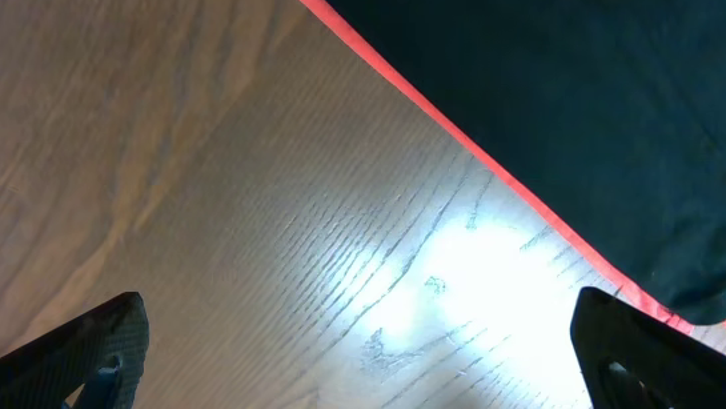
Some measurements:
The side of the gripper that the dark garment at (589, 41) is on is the right.
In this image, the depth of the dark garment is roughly 26.1 centimetres.
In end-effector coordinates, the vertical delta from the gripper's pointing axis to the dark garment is 3.2 centimetres up.
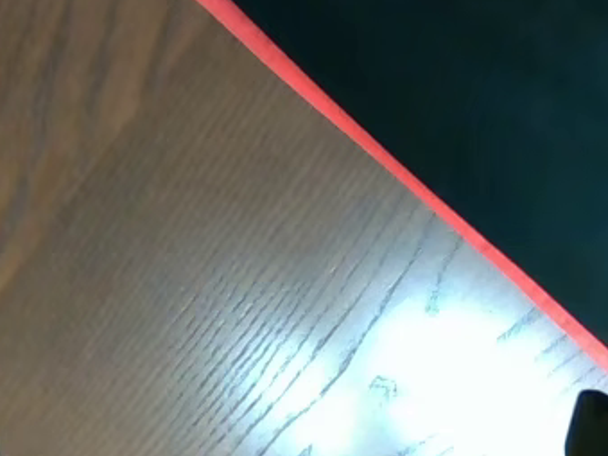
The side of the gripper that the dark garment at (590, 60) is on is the right.
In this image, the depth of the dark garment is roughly 26.1 centimetres.
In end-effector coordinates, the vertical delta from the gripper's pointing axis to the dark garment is 3.2 centimetres up.
